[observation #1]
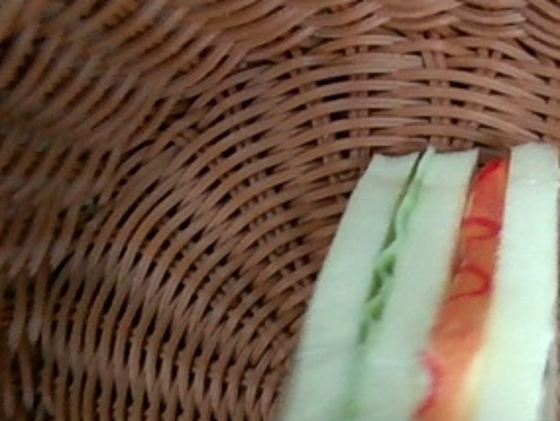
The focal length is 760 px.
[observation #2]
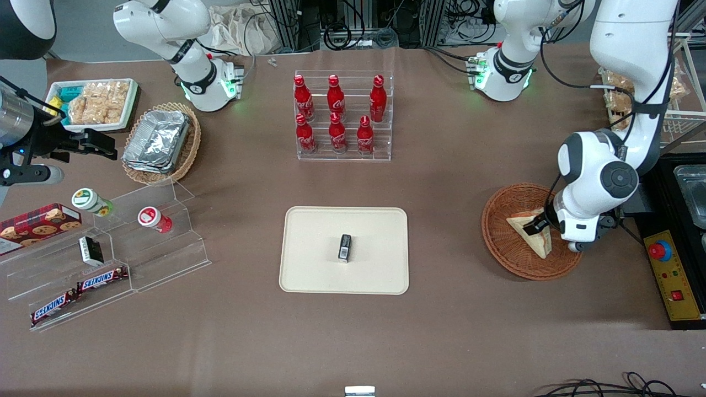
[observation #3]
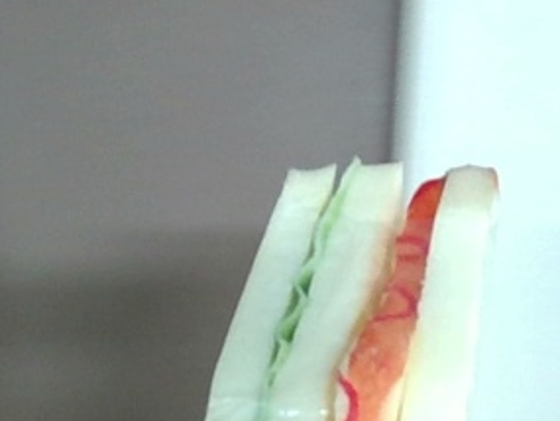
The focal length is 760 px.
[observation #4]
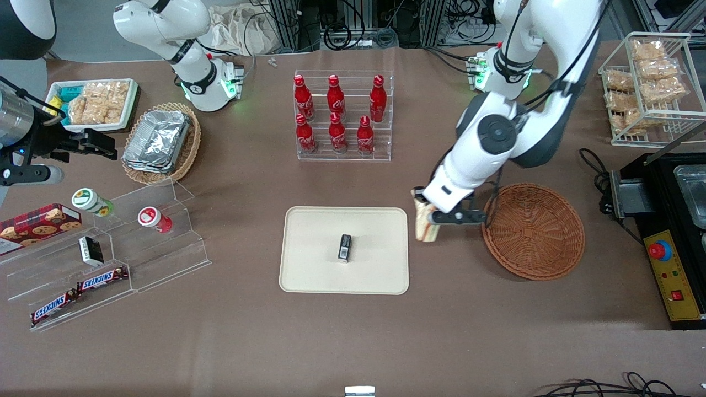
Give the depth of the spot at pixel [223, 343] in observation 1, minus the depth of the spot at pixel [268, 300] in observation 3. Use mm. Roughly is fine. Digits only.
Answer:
60
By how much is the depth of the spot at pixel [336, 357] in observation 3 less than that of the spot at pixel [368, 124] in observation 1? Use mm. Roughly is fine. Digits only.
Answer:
61
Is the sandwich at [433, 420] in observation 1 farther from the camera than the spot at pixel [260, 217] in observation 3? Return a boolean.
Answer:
false
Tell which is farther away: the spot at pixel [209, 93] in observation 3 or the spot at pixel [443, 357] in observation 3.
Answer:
spot at pixel [209, 93] in observation 3
